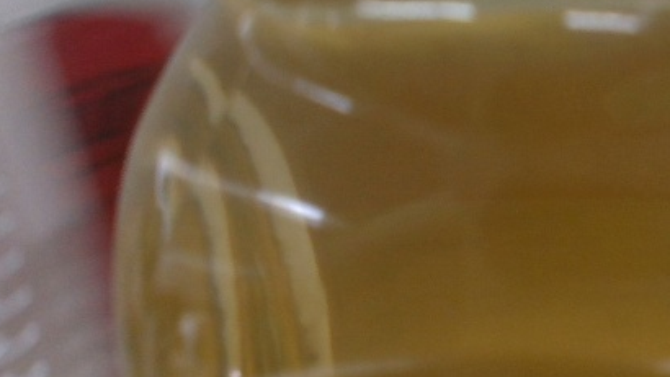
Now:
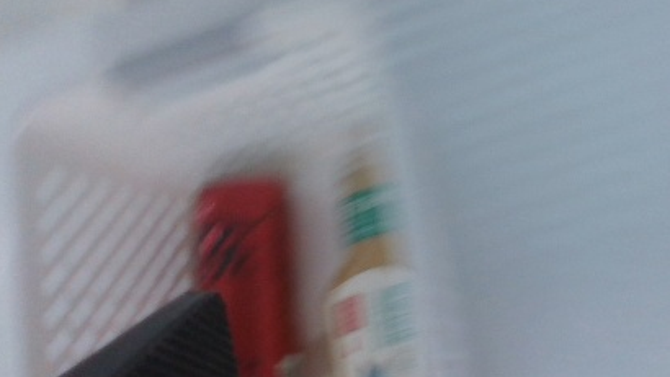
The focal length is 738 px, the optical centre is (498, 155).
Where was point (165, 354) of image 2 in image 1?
on the gripper
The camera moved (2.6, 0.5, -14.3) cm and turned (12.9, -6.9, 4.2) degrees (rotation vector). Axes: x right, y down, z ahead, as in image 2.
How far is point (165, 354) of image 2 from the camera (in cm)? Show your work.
Match in image 1: it moves with the camera, so can't triangulate
Depth by eye ≈ 10.0 cm
